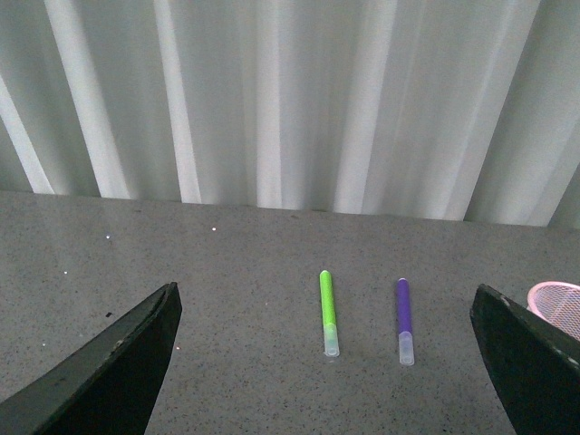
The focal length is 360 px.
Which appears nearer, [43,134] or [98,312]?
[98,312]

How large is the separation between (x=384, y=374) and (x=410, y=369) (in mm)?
31

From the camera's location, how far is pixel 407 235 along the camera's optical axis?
620 millimetres

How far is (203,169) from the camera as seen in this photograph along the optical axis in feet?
2.09

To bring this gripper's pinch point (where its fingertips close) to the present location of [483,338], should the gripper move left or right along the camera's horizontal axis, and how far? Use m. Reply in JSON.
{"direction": "right", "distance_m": 0.042}

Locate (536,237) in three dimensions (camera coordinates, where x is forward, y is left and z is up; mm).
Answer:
(633, -436, -27)

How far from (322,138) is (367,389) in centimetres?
41.9

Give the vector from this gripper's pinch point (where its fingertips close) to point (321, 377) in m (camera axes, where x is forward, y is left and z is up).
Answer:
(0.278, -0.024, -0.141)

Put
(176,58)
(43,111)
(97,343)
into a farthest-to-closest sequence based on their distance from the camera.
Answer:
1. (43,111)
2. (176,58)
3. (97,343)

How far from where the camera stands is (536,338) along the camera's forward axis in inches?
2.98

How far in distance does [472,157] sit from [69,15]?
2.134 ft

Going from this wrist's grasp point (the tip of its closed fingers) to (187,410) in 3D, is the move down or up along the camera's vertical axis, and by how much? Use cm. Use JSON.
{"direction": "down", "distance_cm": 15.8}

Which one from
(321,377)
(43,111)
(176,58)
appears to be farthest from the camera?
(43,111)

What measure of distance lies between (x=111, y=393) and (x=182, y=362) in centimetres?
35.1

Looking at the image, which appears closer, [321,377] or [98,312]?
[321,377]

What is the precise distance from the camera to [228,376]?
37.6 cm

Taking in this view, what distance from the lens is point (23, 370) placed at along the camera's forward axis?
1.222ft

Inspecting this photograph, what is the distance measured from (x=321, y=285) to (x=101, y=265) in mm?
317

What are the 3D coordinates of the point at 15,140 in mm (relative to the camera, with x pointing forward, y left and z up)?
(619, 473, 141)

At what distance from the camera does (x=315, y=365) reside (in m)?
0.39

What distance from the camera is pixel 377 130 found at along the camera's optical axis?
580mm

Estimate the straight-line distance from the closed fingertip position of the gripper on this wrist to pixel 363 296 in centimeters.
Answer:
40.2

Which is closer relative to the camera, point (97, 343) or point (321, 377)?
point (97, 343)

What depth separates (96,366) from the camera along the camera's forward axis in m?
0.07

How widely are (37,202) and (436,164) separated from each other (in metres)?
0.73

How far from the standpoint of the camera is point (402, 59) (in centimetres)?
53.6

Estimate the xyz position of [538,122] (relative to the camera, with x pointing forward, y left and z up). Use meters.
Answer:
(0.576, -0.400, 0.161)
